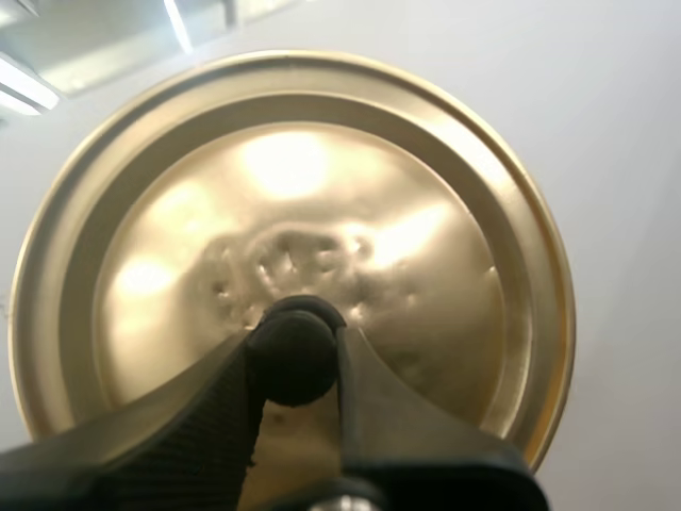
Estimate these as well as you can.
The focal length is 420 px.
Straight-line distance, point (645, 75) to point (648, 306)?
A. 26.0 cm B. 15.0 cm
A. 26.0 cm
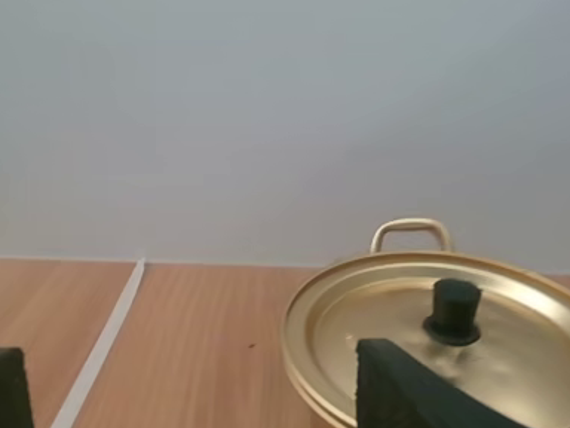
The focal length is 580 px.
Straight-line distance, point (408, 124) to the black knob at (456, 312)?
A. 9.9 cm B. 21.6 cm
B. 21.6 cm
